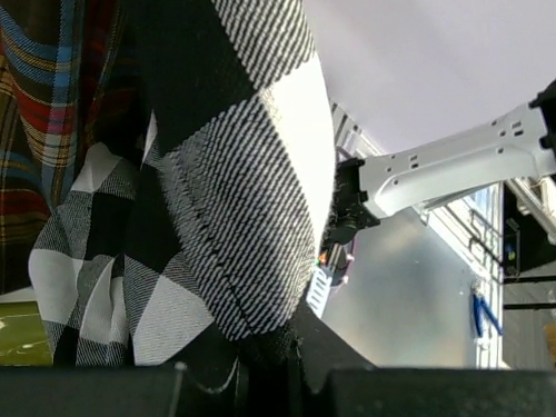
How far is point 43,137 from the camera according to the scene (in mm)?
259

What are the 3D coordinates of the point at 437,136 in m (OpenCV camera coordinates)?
(0.299, -0.135, 0.817)

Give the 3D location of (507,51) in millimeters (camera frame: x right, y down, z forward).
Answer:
(355, -242, 675)

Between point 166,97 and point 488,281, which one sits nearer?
point 166,97

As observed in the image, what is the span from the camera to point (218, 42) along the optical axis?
2.84 inches

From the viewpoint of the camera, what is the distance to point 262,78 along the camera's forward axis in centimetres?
7.3

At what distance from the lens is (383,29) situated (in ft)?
2.285

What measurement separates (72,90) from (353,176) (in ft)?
1.167

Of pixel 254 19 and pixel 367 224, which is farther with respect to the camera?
pixel 367 224

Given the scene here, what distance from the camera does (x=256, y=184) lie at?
7.4 centimetres

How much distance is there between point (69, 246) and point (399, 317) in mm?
598

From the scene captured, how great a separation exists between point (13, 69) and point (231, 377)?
24.2cm

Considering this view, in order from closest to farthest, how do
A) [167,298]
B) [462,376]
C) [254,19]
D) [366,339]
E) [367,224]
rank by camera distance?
[462,376]
[254,19]
[167,298]
[367,224]
[366,339]

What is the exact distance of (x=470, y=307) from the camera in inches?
33.95

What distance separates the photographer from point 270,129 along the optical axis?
0.241 ft

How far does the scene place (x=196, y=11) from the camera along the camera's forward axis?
72 millimetres

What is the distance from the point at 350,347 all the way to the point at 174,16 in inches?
2.66

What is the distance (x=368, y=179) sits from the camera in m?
0.515

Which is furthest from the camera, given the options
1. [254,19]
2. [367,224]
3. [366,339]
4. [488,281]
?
[488,281]

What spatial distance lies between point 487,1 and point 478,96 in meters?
0.158

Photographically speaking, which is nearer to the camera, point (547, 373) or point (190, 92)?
point (547, 373)

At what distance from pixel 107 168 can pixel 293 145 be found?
0.195 m

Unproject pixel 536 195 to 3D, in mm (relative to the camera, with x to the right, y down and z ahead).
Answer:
(601, -31, 1002)
